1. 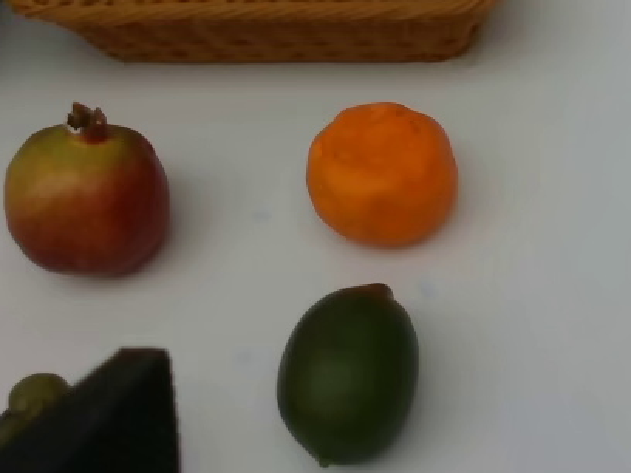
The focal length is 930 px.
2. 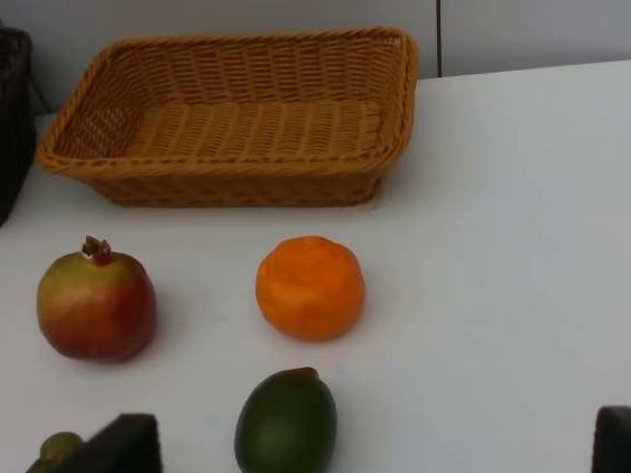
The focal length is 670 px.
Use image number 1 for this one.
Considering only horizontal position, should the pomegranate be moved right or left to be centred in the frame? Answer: right
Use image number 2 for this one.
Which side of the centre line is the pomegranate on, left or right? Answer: left
